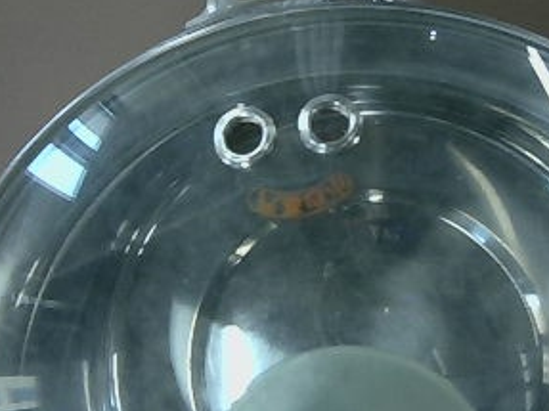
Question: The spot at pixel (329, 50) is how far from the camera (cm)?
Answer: About 23.6 cm.

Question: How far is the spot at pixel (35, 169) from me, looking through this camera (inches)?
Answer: About 9.8 in.

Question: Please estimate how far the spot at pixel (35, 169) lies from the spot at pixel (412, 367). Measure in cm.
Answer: About 11.8 cm.

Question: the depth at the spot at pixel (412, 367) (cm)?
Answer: About 20.0 cm.

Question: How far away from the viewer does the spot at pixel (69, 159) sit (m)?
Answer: About 0.251 m.

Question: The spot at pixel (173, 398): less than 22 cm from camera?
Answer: Nope.

